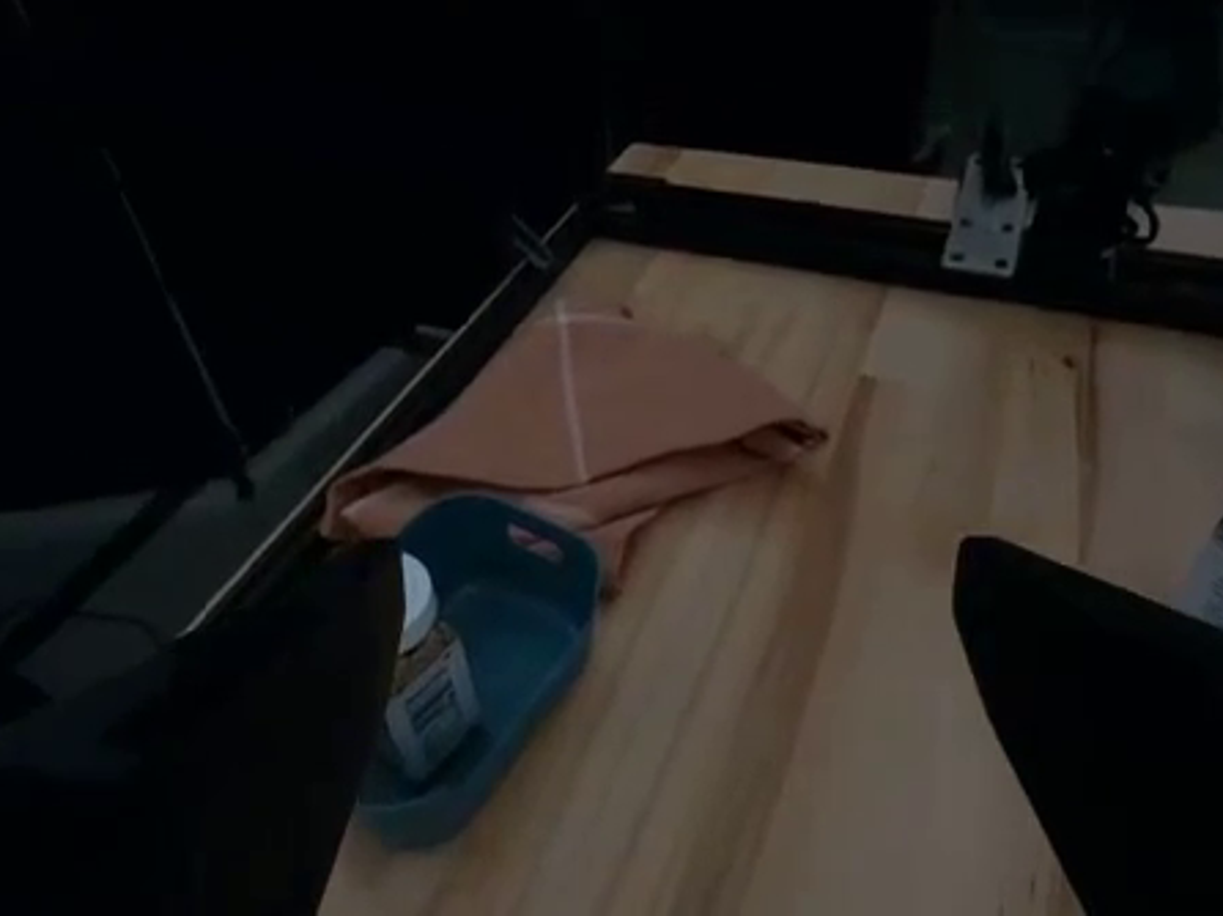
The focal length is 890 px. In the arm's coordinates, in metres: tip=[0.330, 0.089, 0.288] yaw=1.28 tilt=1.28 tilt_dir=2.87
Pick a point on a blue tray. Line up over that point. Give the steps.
Blue tray: pixel (519, 591)
Where the gripper would land: below the image
Offset right in the image: about -0.071 m
Offset up in the image: about 0.247 m
Image right, in the arm's axes = (cos(yaw), sin(yaw)) = (cos(1.28), sin(1.28)) = (0.287, 0.958)
Image up, in the arm's axes = (-sin(yaw), cos(yaw)) = (-0.958, 0.287)
Move = offset right * image right + offset up * image up = -0.071 * (0.287, 0.958) + 0.247 * (-0.958, 0.287) = (-0.257, 0.003) m
New position = tip + move = (0.330, 0.089) + (-0.257, 0.003) = (0.073, 0.092) m
Distance to move = sqrt((-0.257)^2 + 0.003^2) = 0.257 m
Lined up before the move (within 0.02 m)? 0.257 >= 0.02, so no
